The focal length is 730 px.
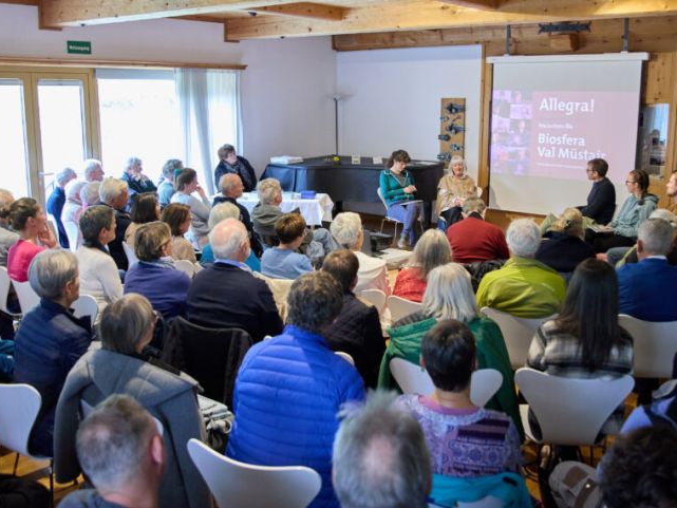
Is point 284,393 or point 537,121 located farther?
point 537,121

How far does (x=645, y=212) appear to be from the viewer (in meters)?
6.51

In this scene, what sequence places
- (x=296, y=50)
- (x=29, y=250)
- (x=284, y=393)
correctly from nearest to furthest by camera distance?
(x=284, y=393), (x=29, y=250), (x=296, y=50)

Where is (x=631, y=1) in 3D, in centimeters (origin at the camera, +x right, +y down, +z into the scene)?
(253, -219, 626)

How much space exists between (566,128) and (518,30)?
1409 mm

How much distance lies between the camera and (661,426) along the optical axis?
1.67 meters

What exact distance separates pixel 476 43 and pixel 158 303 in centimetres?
712

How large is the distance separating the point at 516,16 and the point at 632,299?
4.08m

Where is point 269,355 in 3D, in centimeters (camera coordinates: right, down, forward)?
(-23, 34, 248)

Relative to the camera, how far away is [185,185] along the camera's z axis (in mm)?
6599

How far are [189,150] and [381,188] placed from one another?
2611mm

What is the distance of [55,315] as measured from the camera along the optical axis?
3032 mm

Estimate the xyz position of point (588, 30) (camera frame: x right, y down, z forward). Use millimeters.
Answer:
(2934, -2625, 8487)

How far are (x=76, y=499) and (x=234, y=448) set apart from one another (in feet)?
2.68

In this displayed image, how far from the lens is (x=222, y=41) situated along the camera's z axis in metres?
9.82

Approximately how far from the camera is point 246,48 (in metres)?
10.1

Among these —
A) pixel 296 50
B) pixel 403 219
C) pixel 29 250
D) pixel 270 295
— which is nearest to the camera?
pixel 270 295

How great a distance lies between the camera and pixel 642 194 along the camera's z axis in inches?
263

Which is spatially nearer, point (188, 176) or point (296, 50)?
point (188, 176)

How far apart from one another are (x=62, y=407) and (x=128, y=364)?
13.6 inches

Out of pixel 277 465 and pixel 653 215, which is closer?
pixel 277 465

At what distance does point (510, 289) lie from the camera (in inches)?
147

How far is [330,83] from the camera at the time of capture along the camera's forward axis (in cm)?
1138
